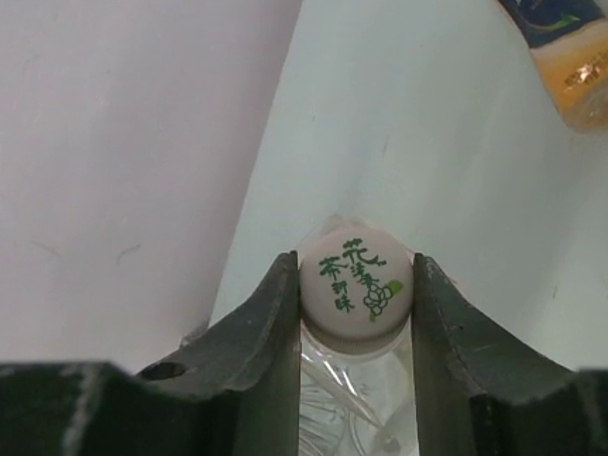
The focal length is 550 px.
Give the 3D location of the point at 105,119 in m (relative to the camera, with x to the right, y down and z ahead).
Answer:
(-0.247, -0.137, 0.714)

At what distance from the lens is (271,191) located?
736 millimetres

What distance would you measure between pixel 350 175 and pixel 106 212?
0.339 metres

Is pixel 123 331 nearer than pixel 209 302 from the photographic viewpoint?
Yes

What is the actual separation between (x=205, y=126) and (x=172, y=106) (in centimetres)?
5.3

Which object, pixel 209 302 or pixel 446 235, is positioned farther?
pixel 209 302

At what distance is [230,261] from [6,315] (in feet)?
0.913

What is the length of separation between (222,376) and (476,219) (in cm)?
42.6

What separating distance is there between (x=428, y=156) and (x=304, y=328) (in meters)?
0.440

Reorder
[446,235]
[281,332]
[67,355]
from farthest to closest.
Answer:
[67,355], [446,235], [281,332]

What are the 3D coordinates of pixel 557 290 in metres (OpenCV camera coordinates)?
(0.191, 0.047, 0.399)

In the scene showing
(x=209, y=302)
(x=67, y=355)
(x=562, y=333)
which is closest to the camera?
(x=562, y=333)

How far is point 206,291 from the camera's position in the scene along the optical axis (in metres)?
0.866

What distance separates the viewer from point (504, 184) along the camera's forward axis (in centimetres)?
45.0

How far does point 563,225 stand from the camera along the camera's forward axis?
15.85 inches

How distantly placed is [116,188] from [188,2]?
0.260 meters

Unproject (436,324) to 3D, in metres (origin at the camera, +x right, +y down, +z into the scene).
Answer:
(0.023, 0.017, 0.096)

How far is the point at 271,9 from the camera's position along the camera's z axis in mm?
788

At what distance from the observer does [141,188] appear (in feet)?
2.506

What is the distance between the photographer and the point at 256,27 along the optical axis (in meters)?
0.785

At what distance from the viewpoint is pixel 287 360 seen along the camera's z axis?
0.311 ft

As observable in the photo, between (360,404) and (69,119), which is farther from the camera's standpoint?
(69,119)

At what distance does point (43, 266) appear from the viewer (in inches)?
28.59
